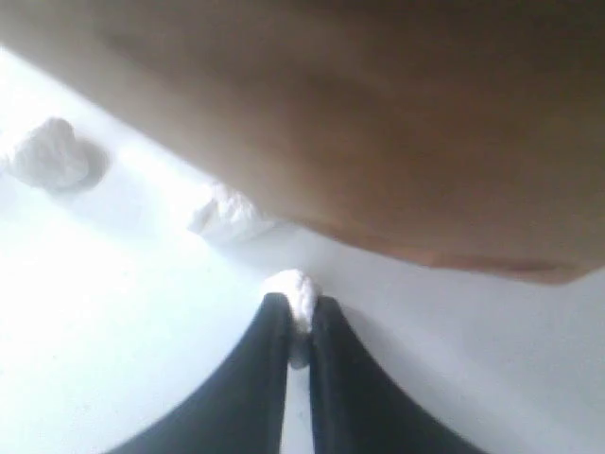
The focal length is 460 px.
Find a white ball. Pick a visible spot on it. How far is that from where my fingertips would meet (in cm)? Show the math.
Where the fingertips would meet: at (298, 329), depth ~ 12.0 cm
White ball: at (44, 156), depth ~ 12.7 cm
Ahead = object depth - fingertip depth = 12.7 - 12.0 = 0.7 cm
Right of the fingertips ~ -6.9 cm
Down from the fingertips ~ -4.5 cm
Straight-line distance = sqrt(ahead**2 + right**2 + down**2) = sqrt(0.7**2 + (-6.9)**2 + (-4.5)**2) = 8.3 cm
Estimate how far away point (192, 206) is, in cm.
12.7
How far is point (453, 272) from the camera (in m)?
0.128
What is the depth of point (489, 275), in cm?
12.7
